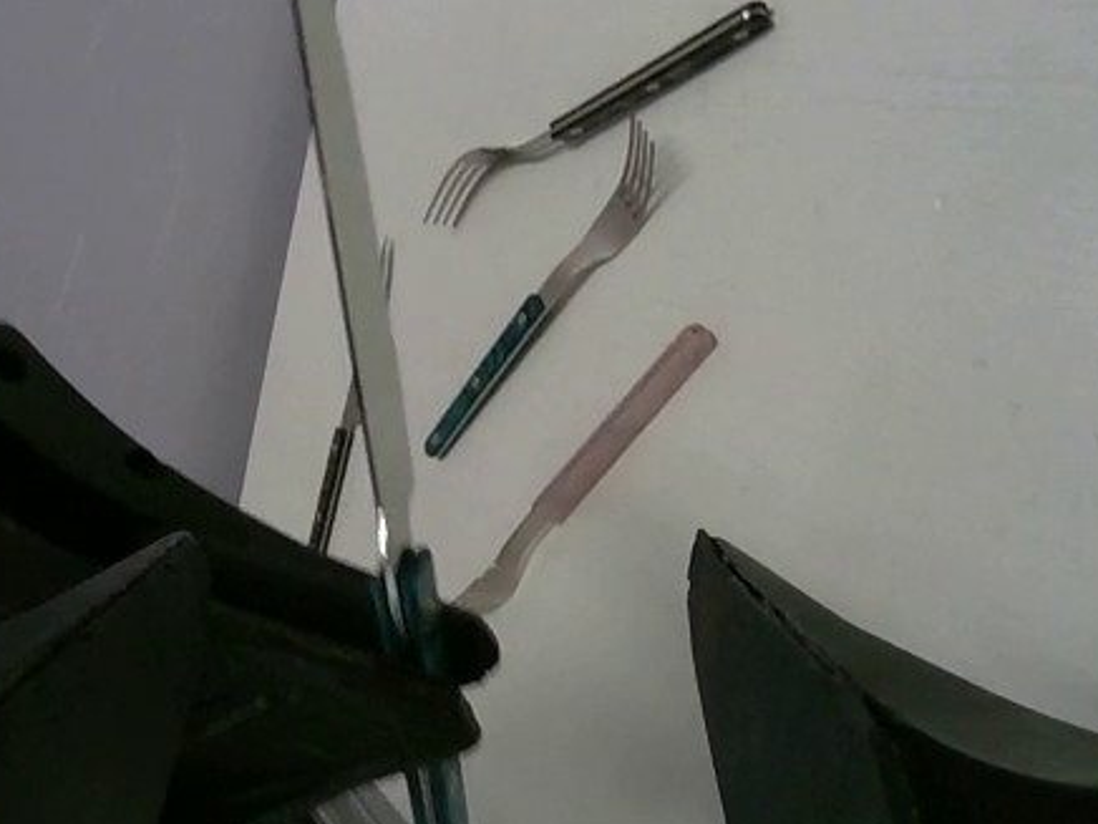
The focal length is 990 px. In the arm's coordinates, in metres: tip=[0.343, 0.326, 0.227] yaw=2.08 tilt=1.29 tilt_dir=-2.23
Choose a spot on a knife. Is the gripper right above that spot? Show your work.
Knife: pixel (406, 588)
Spot straight below the gripper: (1079, 605)
Gap right in the image ≈ -0.028 m
Gap up in the image ≈ -0.003 m
Image right, in the arm's axes = (cos(yaw), sin(yaw)) = (cos(2.08), sin(2.08)) = (-0.487, 0.873)
Image up, in the arm's axes = (-sin(yaw), cos(yaw)) = (-0.873, -0.487)
Move = gap right · image right + gap up · image up = -0.028 · (-0.487, 0.873) + (-0.003) · (-0.873, -0.487) = (0.016, -0.023) m
New position = tip + move = (0.343, 0.326) + (0.016, -0.023) = (0.359, 0.303) m
Length of the move = √(0.016² + (-0.023)²) = 0.028 m
Lined up (within 0.02 m)? 0.028 ≥ 0.02, so no
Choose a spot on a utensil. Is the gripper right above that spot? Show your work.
Utensil: pixel (749, 21)
Spot straight below the gripper: (1079, 605)
Gap right in the image ≈ -0.086 m
Gap up in the image ≈ 0.221 m
Image right, in the arm's axes = (cos(yaw), sin(yaw)) = (cos(2.08), sin(2.08)) = (-0.487, 0.873)
Image up, in the arm's axes = (-sin(yaw), cos(yaw)) = (-0.873, -0.487)
Move = gap right · image right + gap up · image up = -0.086 · (-0.487, 0.873) + 0.221 · (-0.873, -0.487) = (-0.151, -0.183) m
New position = tip + move = (0.343, 0.326) + (-0.151, -0.183) = (0.192, 0.143) m
Length of the move = √((-0.151)² + (-0.183)²) = 0.237 m
Lined up (within 0.02 m)? 0.237 ≥ 0.02, so no
